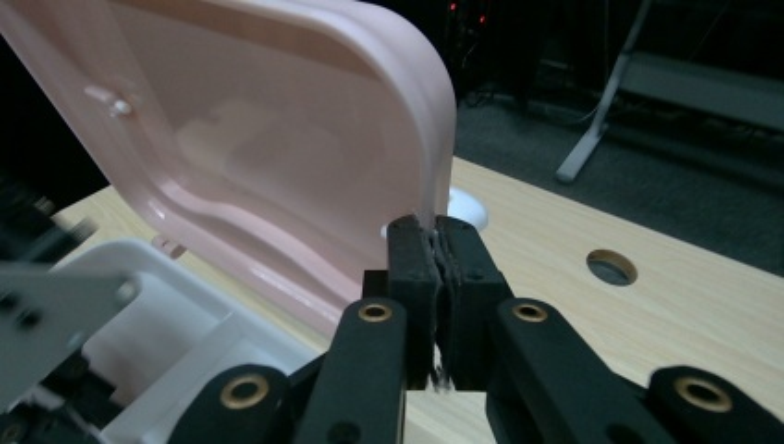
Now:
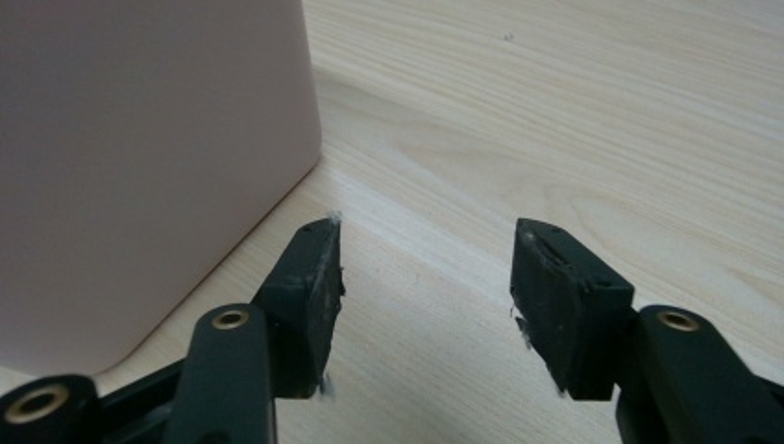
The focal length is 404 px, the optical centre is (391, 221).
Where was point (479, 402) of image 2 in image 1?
out of view
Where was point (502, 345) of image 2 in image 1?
out of view
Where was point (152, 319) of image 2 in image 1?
out of view
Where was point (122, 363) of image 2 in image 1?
out of view
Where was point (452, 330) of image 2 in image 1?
out of view
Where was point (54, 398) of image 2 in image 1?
on the gripper
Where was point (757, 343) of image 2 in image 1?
out of view
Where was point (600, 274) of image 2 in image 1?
on the gripper
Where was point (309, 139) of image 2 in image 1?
out of view
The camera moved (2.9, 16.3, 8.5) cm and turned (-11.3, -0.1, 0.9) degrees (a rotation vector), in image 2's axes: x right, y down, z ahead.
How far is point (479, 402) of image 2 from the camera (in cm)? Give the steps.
Same point in image 1: out of view, so can't triangulate
Estimated depth ≈ 14.1 cm
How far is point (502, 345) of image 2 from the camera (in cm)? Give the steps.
Same point in image 1: out of view, so can't triangulate
Estimated depth ≈ 15.2 cm
